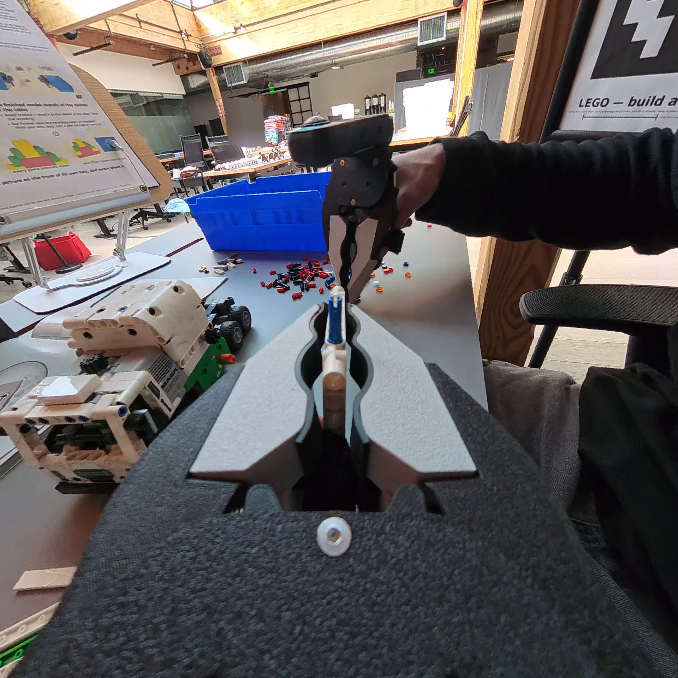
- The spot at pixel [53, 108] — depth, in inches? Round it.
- 17 inches
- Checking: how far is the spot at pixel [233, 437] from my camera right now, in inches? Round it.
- 3 inches
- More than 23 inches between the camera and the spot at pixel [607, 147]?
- no
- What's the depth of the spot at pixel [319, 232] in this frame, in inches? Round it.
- 20 inches
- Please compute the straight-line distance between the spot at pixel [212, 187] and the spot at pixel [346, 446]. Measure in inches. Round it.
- 213 inches
